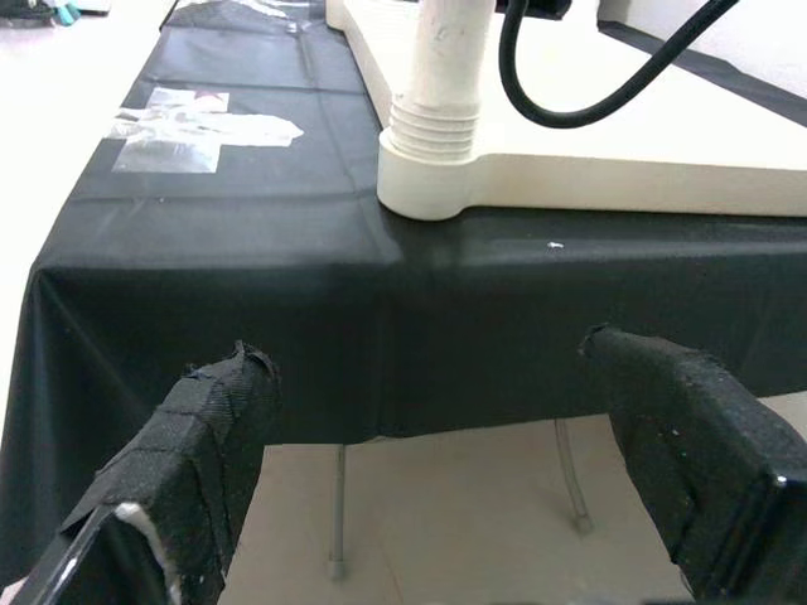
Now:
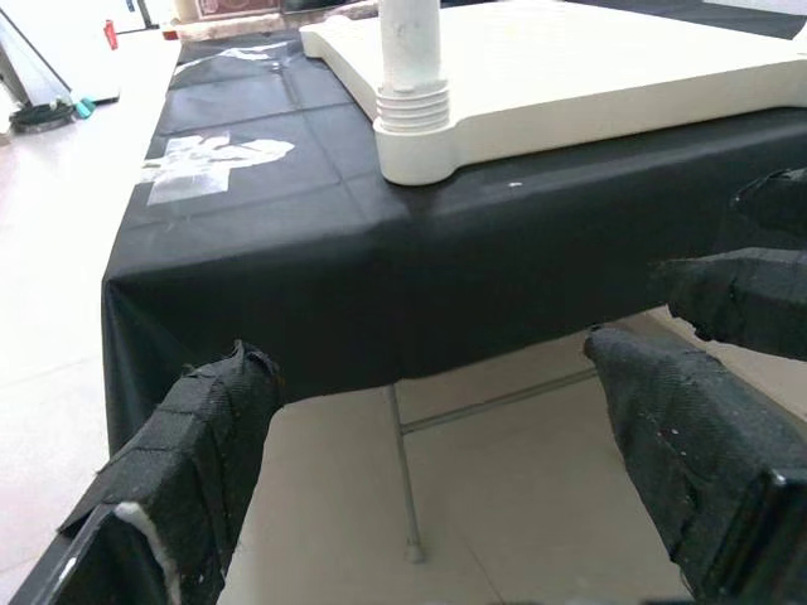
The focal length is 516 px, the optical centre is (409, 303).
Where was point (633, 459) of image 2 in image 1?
on the gripper
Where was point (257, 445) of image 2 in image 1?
on the gripper
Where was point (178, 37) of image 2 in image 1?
out of view
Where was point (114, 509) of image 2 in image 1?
on the gripper
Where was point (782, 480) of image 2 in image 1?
on the gripper
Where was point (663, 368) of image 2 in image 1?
on the gripper
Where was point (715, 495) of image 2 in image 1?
on the gripper
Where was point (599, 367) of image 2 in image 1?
on the gripper
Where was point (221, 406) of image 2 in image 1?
on the gripper
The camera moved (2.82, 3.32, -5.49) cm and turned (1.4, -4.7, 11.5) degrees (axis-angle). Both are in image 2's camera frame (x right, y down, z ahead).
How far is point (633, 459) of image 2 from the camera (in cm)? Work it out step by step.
In image 1: it moves with the camera, so can't triangulate
Depth by eye ≈ 8.7 cm
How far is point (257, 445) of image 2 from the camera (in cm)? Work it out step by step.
In image 1: it moves with the camera, so can't triangulate
Depth by eye ≈ 9.1 cm
